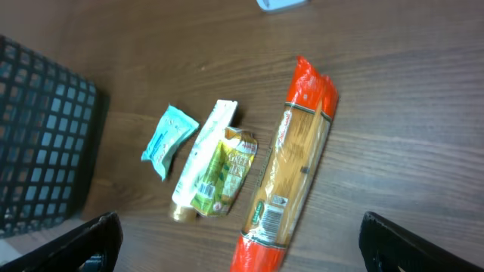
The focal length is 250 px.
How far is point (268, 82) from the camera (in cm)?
41.4
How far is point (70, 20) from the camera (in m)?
0.859
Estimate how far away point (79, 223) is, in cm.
58.4
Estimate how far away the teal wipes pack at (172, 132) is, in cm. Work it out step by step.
Actual span ≈ 11.1 cm
Opposite edges: (153, 163), (184, 114)
Apparent span = √((184 − 153)² + (163 − 114)²) = 58 px
Depth = focal length × actual span ÷ apparent span = 250 × 11.1 ÷ 58 = 47.8 cm
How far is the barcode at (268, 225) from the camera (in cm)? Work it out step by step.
Actual span ≈ 4.4 cm
Opposite edges: (265, 240), (274, 206)
Apparent span = √((274 − 265)² + (240 − 206)²) = 35 px
Depth = focal length × actual span ÷ apparent span = 250 × 4.4 ÷ 35 = 31.4 cm
